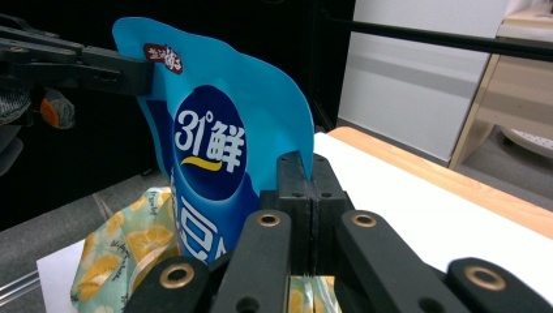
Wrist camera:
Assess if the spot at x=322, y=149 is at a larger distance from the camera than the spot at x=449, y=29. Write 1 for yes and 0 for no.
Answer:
0
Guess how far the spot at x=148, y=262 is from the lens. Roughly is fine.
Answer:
10in
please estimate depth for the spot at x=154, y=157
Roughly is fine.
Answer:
54in
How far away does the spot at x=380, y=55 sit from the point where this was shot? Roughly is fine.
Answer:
58in
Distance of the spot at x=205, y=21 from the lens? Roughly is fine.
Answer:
46in
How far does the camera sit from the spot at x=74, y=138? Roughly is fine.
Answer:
44in
